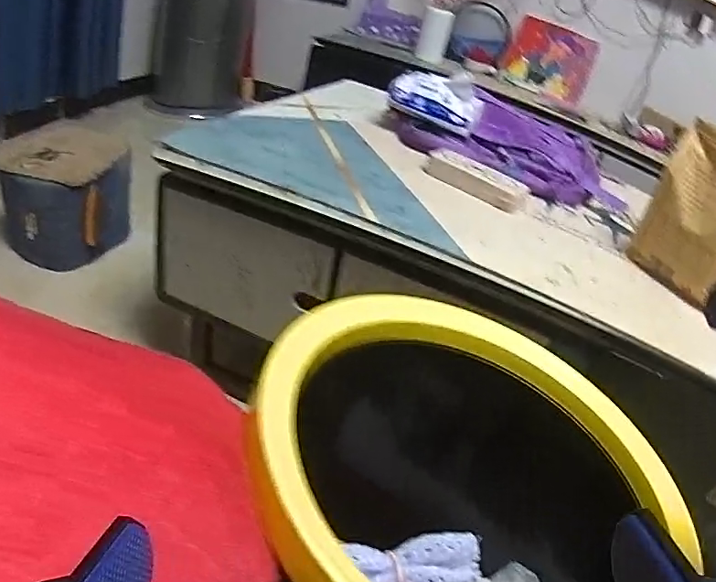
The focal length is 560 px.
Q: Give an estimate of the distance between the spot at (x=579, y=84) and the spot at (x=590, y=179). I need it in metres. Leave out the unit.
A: 1.098
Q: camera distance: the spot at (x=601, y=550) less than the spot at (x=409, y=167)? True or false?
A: true
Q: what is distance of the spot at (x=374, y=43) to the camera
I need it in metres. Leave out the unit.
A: 1.868
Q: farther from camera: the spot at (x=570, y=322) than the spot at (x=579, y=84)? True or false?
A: false
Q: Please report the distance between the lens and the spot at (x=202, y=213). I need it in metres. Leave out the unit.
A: 0.783
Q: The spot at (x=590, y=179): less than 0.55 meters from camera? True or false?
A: false
